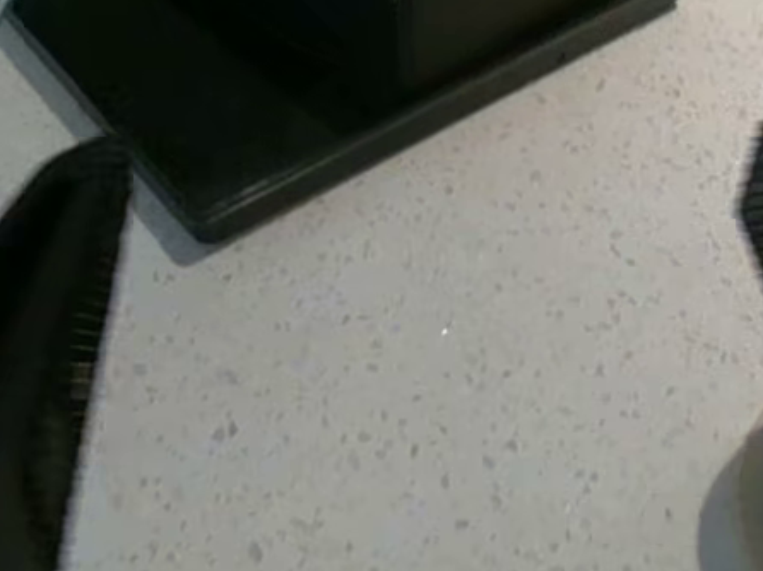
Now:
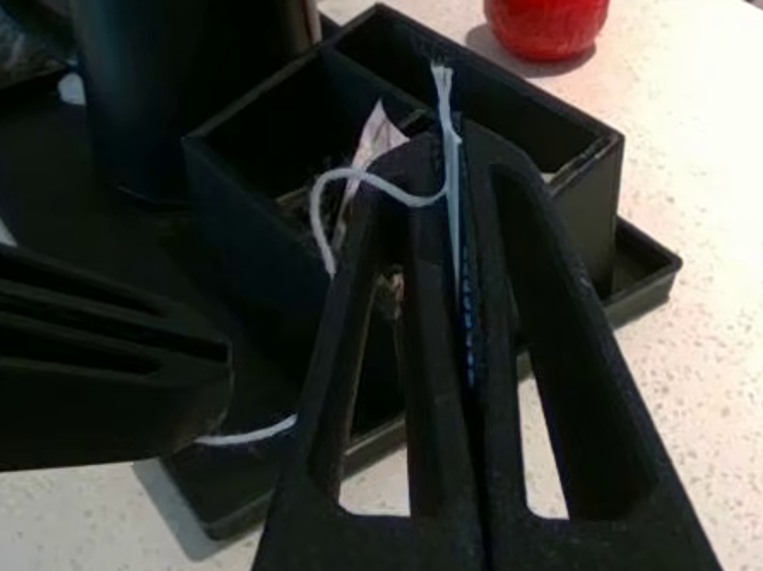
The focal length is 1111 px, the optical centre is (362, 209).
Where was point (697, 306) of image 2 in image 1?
[706, 14]
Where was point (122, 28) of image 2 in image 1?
out of view
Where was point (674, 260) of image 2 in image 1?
out of view
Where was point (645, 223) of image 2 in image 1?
out of view
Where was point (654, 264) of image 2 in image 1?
out of view
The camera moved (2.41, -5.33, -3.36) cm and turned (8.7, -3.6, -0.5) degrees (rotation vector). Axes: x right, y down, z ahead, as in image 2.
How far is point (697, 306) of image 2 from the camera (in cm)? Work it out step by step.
In image 1: (706, 14)
Lens distortion: small
Corrected for the turn = (706, 14) rotated by (-8.7, 3.6, 0.5) degrees = (779, 186)
Shift in y = 186 − 306 = -120 px
Pixels from centre = 186 − 209 = -23 px
Depth = (focal length × move down − pixels from centre × move ahead) ÷ shift = (1111 × (-5.33) − (-23) × (-3.36)) ÷ (-120) = (-5921.63 − 77.28) ÷ (-120) = -5998.91 ÷ (-120) = 50.0 cm
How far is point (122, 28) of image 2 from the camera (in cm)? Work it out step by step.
In image 1: out of view, so can't triangulate
Depth by eye ≈ 51.6 cm
